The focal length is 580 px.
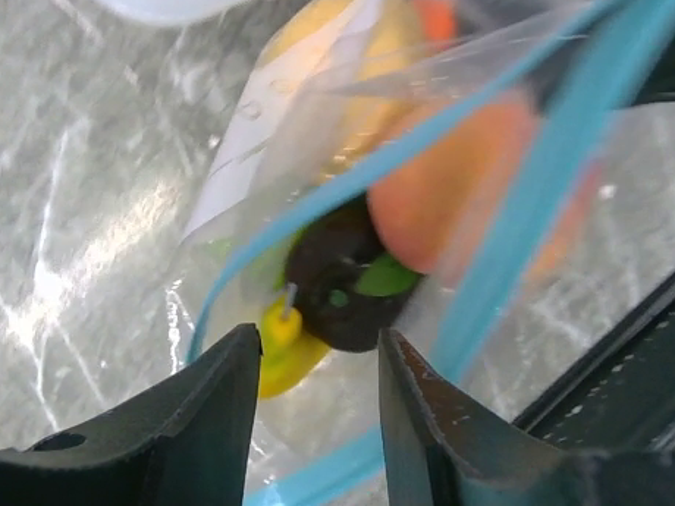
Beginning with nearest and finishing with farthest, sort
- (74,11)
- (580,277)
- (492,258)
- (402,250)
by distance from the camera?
(492,258), (402,250), (74,11), (580,277)

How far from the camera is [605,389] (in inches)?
14.76

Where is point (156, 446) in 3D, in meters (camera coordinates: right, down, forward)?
(-0.023, 0.025, 0.072)

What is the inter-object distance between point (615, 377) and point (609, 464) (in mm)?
389

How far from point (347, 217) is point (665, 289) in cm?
26.5

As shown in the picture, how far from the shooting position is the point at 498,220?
5.45 inches

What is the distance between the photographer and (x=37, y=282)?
322mm

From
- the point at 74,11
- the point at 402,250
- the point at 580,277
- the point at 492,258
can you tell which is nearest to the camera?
the point at 492,258

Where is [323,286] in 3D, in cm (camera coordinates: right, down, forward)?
(-0.6, 1.4, 22.9)

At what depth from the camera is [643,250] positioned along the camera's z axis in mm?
370

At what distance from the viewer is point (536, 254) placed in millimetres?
136

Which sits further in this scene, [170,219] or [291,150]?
[170,219]

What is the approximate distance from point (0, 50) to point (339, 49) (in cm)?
20.8

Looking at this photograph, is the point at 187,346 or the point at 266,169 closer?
the point at 266,169

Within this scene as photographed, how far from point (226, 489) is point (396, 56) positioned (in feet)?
0.527

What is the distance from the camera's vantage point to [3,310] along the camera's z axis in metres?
0.321

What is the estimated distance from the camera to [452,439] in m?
0.079

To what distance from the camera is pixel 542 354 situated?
0.368 m

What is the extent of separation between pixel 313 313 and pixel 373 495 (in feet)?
0.613

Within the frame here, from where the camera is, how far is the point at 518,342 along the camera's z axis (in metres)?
0.365

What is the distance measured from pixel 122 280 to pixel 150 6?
16.3 cm

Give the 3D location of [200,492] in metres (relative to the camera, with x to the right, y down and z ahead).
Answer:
(-0.021, 0.037, 0.087)

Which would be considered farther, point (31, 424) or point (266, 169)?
point (31, 424)
